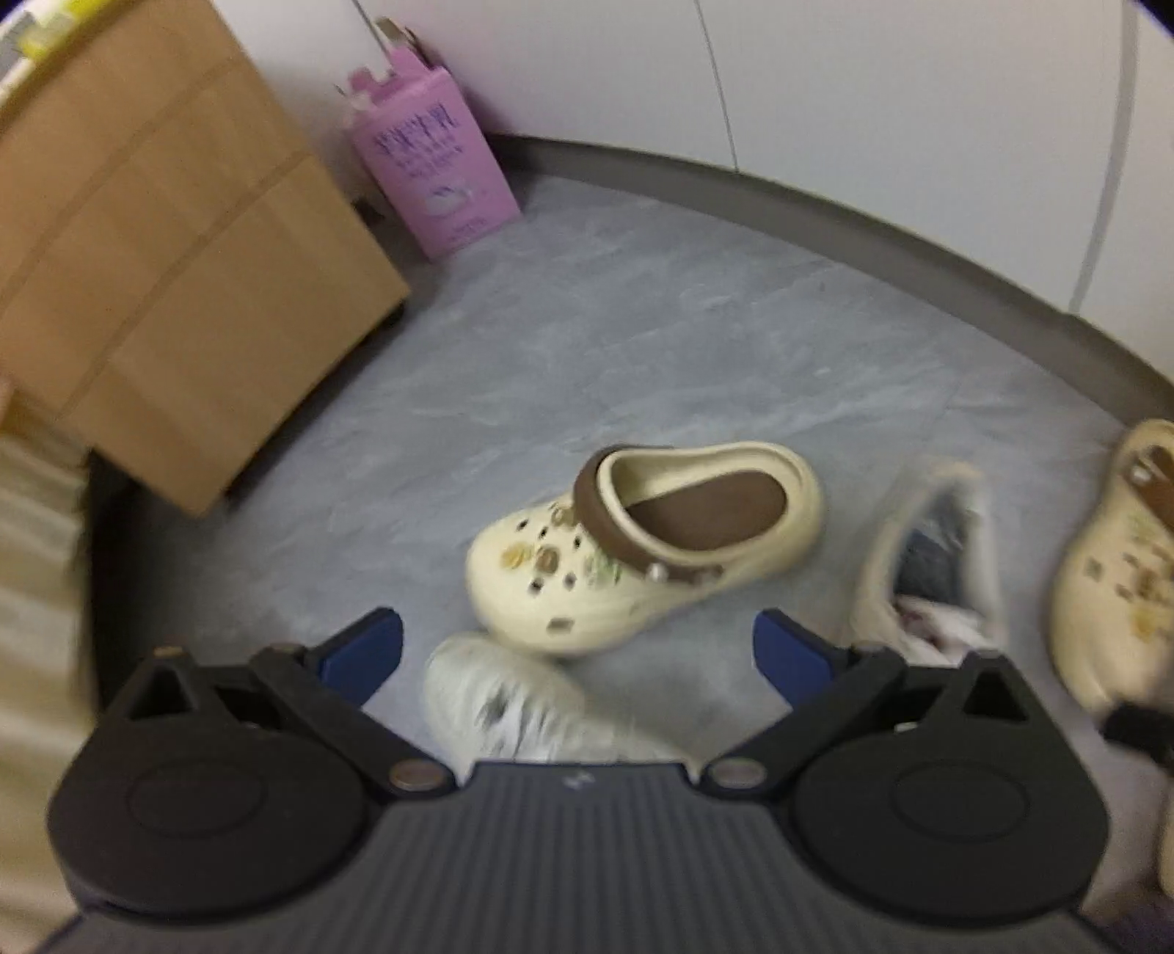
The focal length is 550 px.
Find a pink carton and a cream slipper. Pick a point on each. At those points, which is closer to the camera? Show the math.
Pink carton: pixel (417, 137), depth ≈ 57.3 cm
Cream slipper: pixel (654, 531), depth ≈ 34.1 cm
Depths: 34.1 < 57.3
Closer: cream slipper
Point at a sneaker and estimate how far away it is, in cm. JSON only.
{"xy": [927, 591], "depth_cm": 23.7}
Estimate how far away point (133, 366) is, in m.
0.429
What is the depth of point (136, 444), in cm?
47.0
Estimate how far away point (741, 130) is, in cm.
40.1
